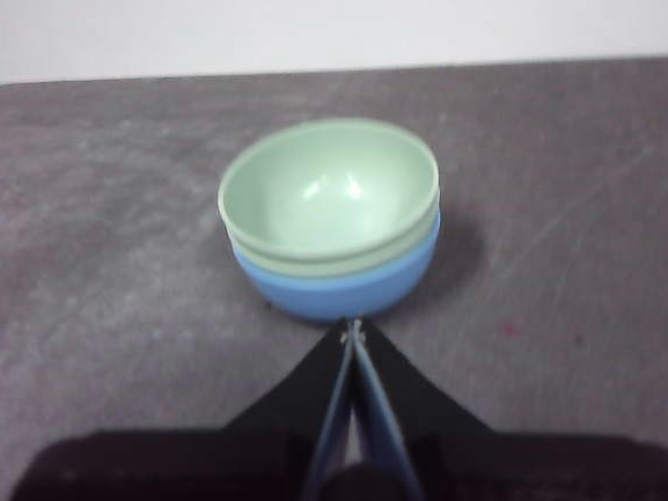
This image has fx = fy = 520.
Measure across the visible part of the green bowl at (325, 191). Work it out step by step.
Physical size ~ 12.9 cm
Opposite edges: (219, 194), (438, 194)
Size in pixels = 438 - 219 = 219 px
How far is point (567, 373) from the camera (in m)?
0.29
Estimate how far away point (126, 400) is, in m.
0.30
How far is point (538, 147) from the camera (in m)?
0.50
